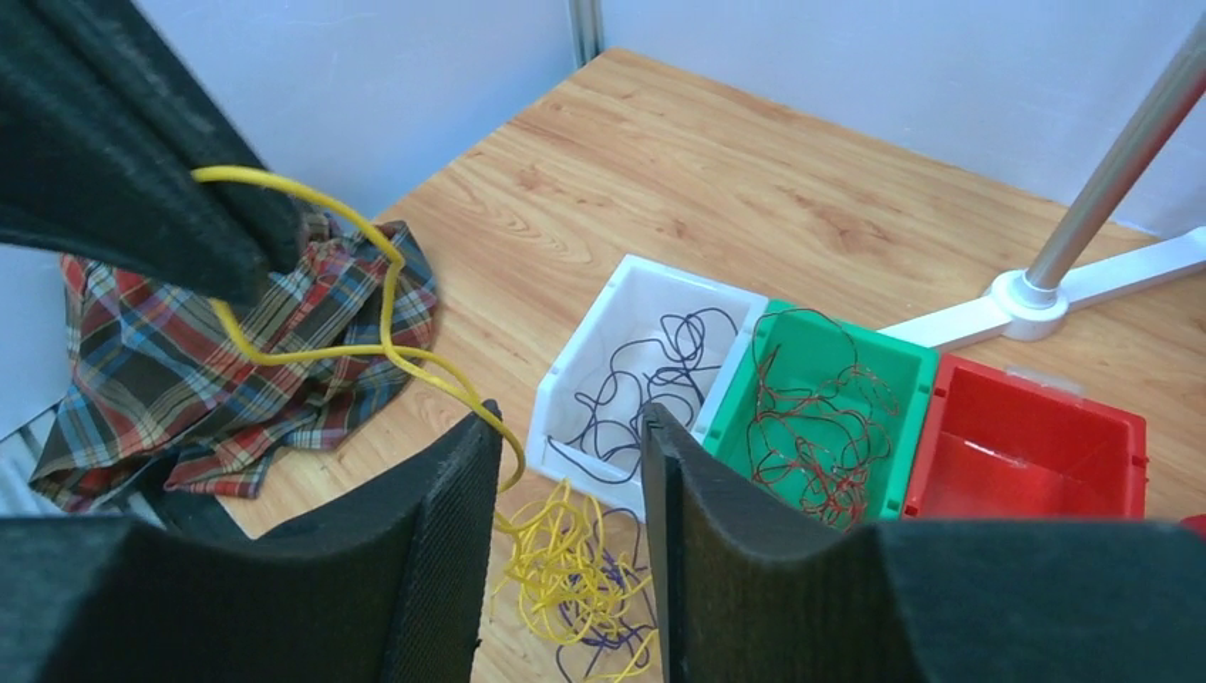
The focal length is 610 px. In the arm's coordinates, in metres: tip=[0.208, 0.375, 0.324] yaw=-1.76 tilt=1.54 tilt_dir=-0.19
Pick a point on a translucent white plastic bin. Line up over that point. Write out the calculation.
Translucent white plastic bin: at (650, 290)
Going straight down, the gripper lands at: (636, 668)
Offset right in the image ≈ 0.025 m
Offset up in the image ≈ 0.258 m
Image right, in the arm's axes = (cos(yaw), sin(yaw)) = (cos(-1.76), sin(-1.76)) = (-0.188, -0.982)
Image up, in the arm's axes = (-sin(yaw), cos(yaw)) = (0.982, -0.188)
Move = offset right × image right + offset up × image up = 0.025 × (-0.188, -0.982) + 0.258 × (0.982, -0.188) = (0.249, -0.073) m
New position = tip + move = (0.208, 0.375) + (0.249, -0.073) = (0.457, 0.302) m
Length of the move = √(0.249² + (-0.073)²) = 0.259 m
Lined up before moving (within 0.02 m)? 0.259 ≥ 0.02, so no
